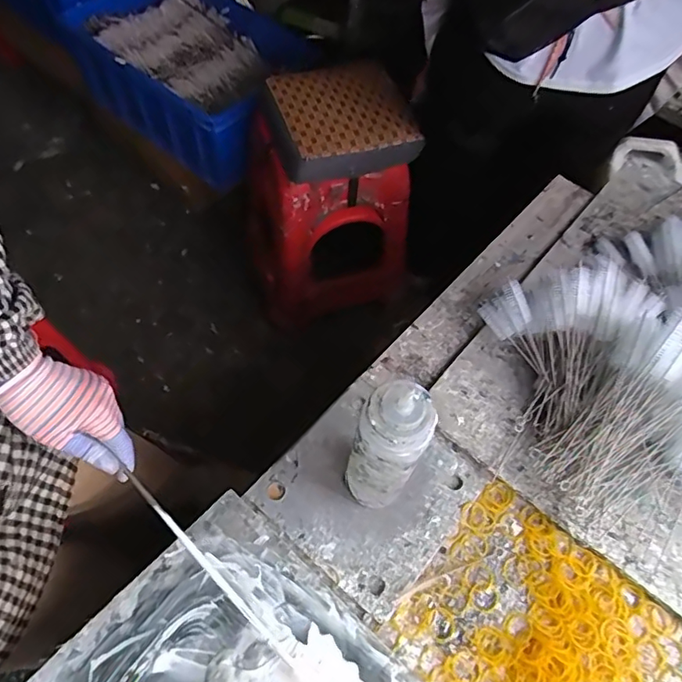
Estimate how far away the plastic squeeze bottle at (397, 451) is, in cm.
49.7
